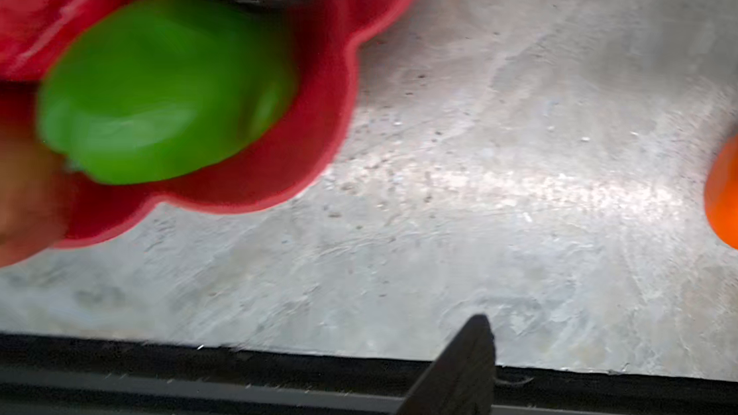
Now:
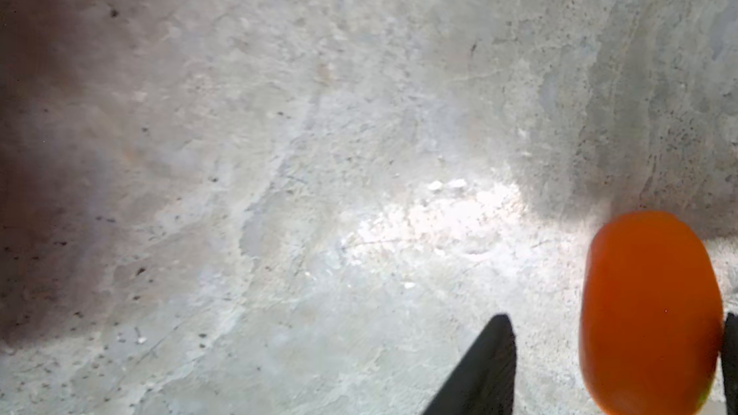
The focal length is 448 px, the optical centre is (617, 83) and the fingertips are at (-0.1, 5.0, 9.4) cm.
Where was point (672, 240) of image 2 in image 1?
out of view
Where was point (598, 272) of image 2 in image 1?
[730, 157]
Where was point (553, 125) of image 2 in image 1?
[713, 67]
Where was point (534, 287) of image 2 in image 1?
[662, 169]
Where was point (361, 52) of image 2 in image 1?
out of view
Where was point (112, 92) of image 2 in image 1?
out of view
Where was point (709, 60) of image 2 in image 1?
out of view
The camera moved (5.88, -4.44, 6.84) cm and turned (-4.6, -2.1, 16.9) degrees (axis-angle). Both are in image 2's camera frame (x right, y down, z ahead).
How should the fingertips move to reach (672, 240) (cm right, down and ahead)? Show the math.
Same point in image 1: out of view, so can't triangulate
Depth by eye ~ 10.1 cm
Right of the camera ~ 1.2 cm
Down from the camera ~ 3.3 cm
From the fingertips = (right, down, depth) - fingertips = (1.2, 3.3, 10.1) - (-0.1, 5.0, 9.4) = (1.3, -1.7, 0.7) cm
Would the fingertips close on that exact spot? maybe
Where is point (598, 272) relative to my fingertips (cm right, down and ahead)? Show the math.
Same point in image 1: (730, 157)
Lens distortion: small
Without the rotation = (730, 157) rotated by (4.6, 2.1, -16.9) degrees = (758, 83)
Parallax in y = 83 - 272 = -189 px
Pixels from centre = 83 - 83 = 0 px
Depth = (focal length * move down - pixels from centre * move ahead) / parallax = (448 * (-4.44) - 0 * 6.84) / (-189) = (-1989.12 - 0) / (-189) = -1989.12 / (-189) = 10.5 cm
Right of the camera ~ -0.4 cm
Down from the camera ~ 4.1 cm
From the fingertips = (right, down, depth) - fingertips = (-0.4, 4.1, 10.5) - (-0.1, 5.0, 9.4) = (-0.3, -0.9, 1.1) cm
Would the fingertips close on that exact spot? maybe
